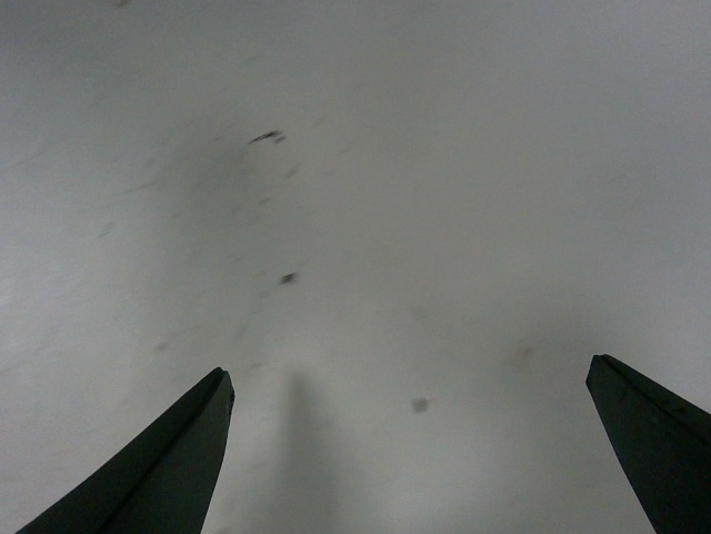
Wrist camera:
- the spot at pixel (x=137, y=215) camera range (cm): 13
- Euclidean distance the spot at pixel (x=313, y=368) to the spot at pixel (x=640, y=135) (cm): 16
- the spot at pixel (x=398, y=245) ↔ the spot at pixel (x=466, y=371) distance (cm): 5
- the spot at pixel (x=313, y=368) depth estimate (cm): 14
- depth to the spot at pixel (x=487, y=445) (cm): 15
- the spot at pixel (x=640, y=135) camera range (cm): 18
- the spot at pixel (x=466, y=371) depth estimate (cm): 15
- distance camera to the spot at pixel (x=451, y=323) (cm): 15
